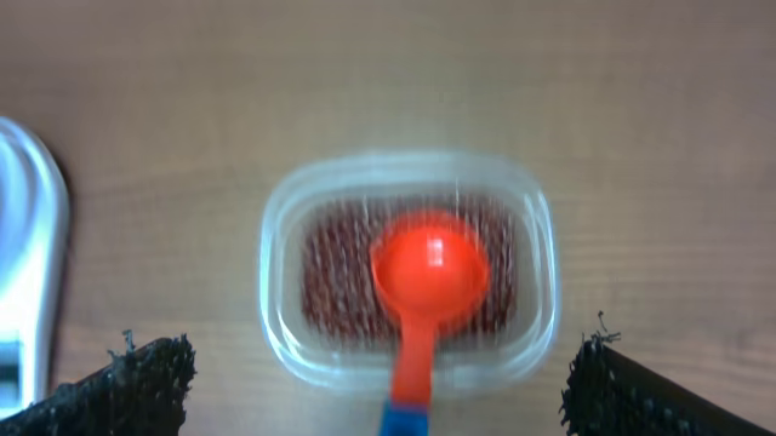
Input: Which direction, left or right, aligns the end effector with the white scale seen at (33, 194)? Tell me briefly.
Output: Left, no doubt.
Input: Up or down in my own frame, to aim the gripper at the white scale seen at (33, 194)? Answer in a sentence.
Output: The gripper should go down.
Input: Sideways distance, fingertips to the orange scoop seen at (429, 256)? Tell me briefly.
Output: Looks like 2.5 cm to the right.
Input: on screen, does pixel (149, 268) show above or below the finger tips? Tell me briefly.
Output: Pixel (149, 268) appears above the finger tips in the image.
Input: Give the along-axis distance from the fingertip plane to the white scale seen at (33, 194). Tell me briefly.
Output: Estimated 18.7 cm.
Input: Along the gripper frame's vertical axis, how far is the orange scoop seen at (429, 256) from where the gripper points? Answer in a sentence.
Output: Move the gripper 4.4 cm down.
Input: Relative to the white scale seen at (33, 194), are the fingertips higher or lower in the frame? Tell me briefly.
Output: In the frame, the fingertips appear lower than the white scale seen at (33, 194).
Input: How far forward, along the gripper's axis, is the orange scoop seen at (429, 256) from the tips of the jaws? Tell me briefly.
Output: 12.6 cm or so.
